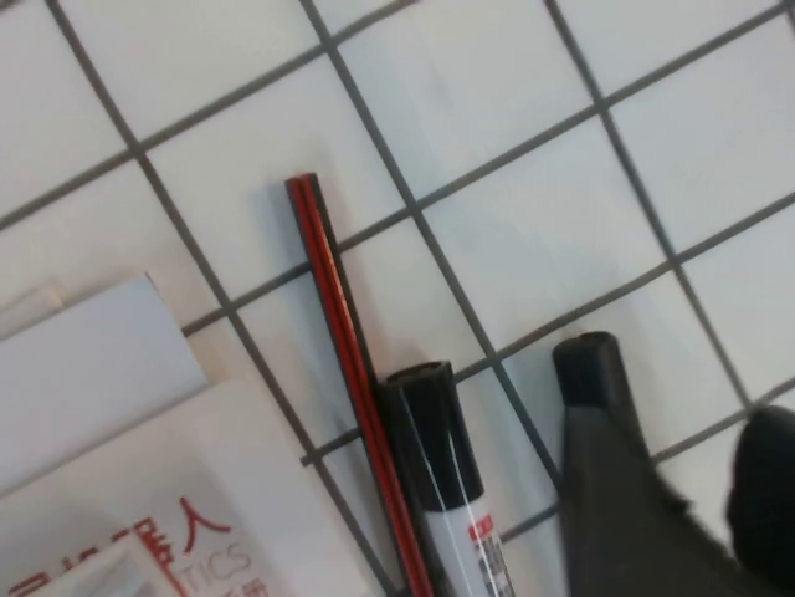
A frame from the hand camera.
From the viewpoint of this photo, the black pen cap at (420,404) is 6.4 inches away.
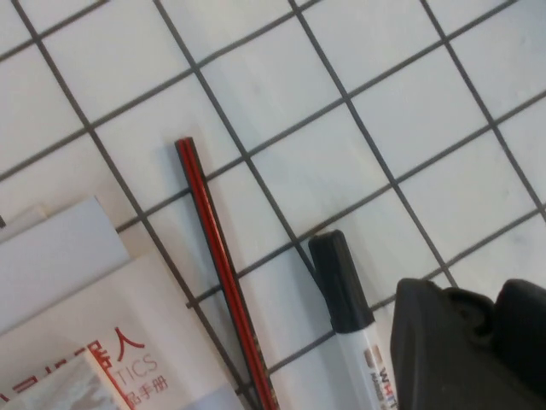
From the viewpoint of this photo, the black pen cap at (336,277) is 7.8 inches away.
